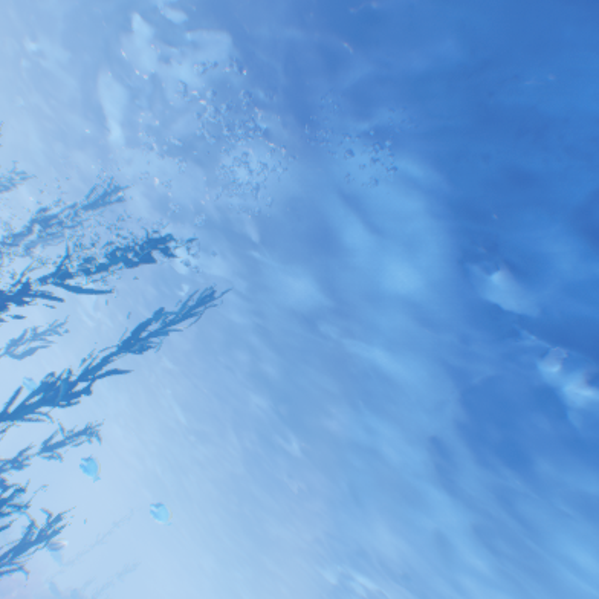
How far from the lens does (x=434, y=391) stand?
42.7 ft

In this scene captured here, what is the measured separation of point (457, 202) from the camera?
10.2m

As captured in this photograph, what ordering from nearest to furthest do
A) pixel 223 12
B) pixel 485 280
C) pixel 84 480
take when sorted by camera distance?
1. pixel 485 280
2. pixel 223 12
3. pixel 84 480

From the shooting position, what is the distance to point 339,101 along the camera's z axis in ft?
36.5

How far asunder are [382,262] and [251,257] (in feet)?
17.3

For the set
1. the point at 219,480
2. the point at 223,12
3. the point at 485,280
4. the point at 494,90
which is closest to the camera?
the point at 494,90

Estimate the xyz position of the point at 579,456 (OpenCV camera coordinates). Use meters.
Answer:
(6.10, 3.46, 10.84)

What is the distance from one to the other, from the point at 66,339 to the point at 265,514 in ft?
77.9

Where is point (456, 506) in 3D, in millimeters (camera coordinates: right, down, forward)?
(4614, 6201, 14461)

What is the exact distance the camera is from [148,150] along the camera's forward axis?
57.5 ft

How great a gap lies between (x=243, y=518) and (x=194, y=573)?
23.8 m

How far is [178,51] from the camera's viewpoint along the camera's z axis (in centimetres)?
1413

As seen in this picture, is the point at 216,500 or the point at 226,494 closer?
the point at 226,494

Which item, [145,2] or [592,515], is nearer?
[592,515]

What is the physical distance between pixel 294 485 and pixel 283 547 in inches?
274

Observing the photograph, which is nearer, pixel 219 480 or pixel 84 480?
pixel 219 480

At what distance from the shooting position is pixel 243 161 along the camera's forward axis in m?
14.2

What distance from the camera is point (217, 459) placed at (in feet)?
88.5

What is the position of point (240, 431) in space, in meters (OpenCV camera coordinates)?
(-2.89, 6.41, 23.03)

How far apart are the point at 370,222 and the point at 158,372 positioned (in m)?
19.2

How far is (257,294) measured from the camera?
16.8 m

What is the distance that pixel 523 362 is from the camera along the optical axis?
35.4 feet

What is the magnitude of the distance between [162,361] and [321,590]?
48.4ft
